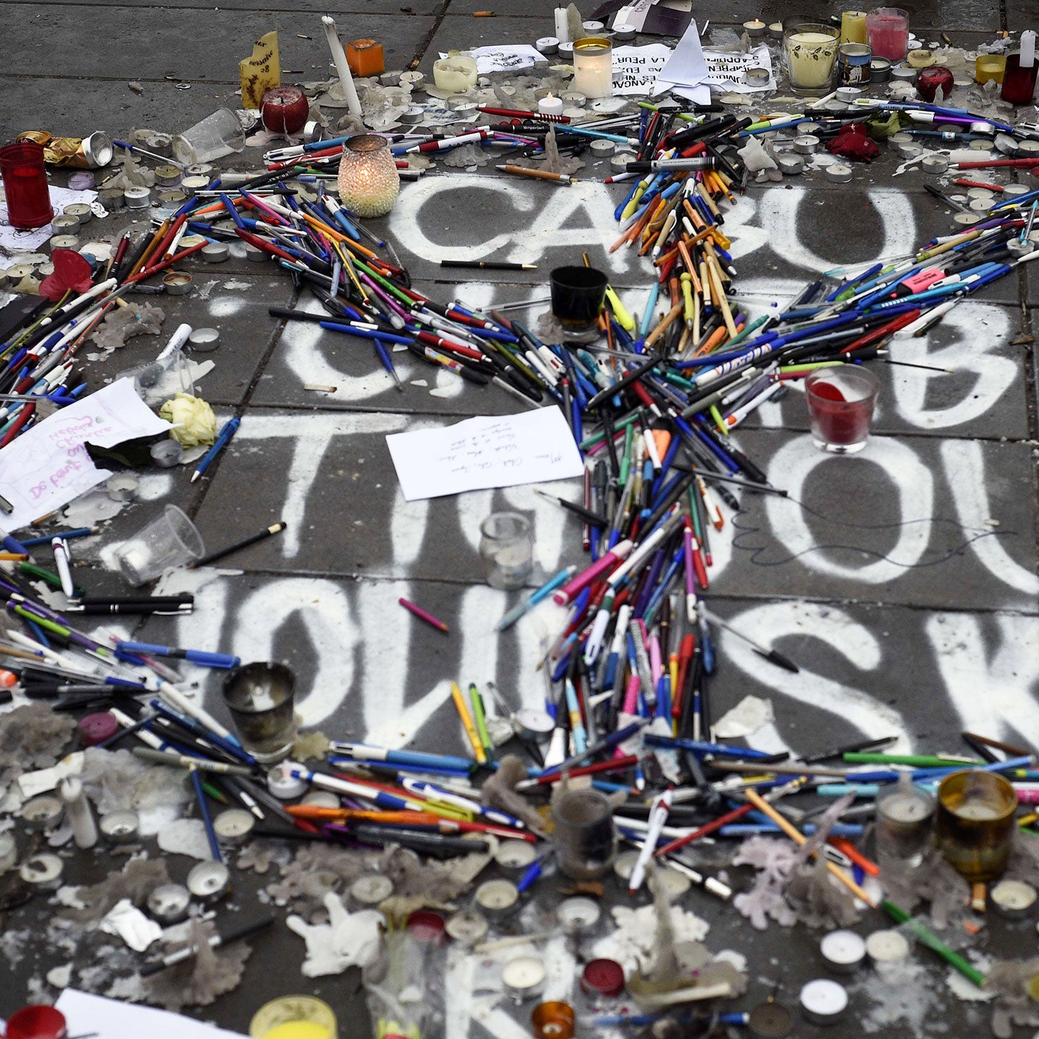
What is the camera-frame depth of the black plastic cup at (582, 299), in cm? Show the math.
Opposite edges: (579, 266), (579, 332)
Physical size across the line of sight: about 25.2 cm
Size in the image = 332 - 266 = 66 px
Focal length: about 1470 px
Distance from the camera = focal length * physical size / size in the image = 1470 * 25.2 / 66 = 561.3 cm
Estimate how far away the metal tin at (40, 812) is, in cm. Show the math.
Opposite edges: (17, 816), (63, 816)
Physical size across the line of sight: about 11.8 cm
Size in the image = 63 - 17 = 46 px
Distance from the camera = focal length * physical size / size in the image = 1470 * 11.8 / 46 = 377.1 cm
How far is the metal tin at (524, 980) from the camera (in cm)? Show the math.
Opposite edges: (500, 977), (546, 977)
Physical size across the line of sight: about 10.6 cm
Size in the image = 546 - 500 = 46 px
Distance from the camera = focal length * physical size / size in the image = 1470 * 10.6 / 46 = 338.7 cm
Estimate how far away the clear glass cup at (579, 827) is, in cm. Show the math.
Opposite edges: (584, 787), (584, 880)
Physical size across the line of sight: about 22.4 cm
Size in the image = 880 - 787 = 93 px
Distance from the camera = focal length * physical size / size in the image = 1470 * 22.4 / 93 = 354.1 cm
